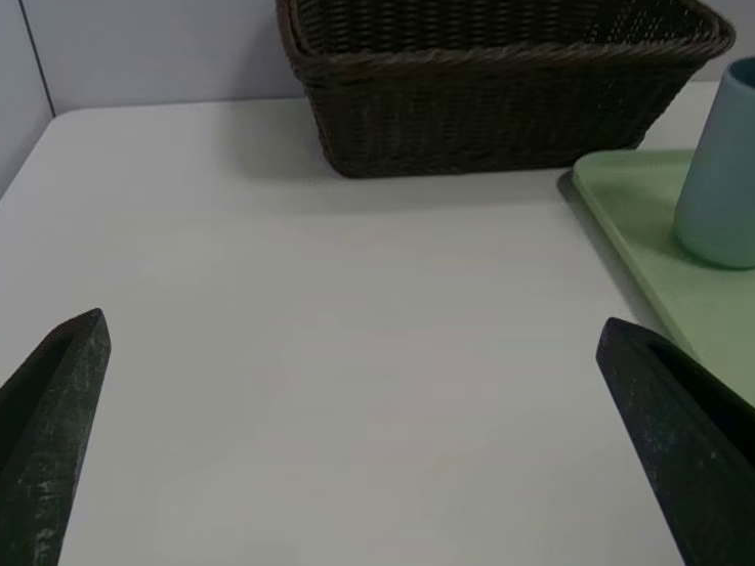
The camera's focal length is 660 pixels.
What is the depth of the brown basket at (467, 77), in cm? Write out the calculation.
True size ≈ 25.7 cm
Opposite edges: (299, 79), (687, 79)
Size in the image = 687 − 299 = 388 px
Distance = focal length × true size ÷ size in the image = 660 × 25.7 ÷ 388 = 43.7 cm
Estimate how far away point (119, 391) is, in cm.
34.3
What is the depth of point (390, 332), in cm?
36.8
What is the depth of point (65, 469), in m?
0.10
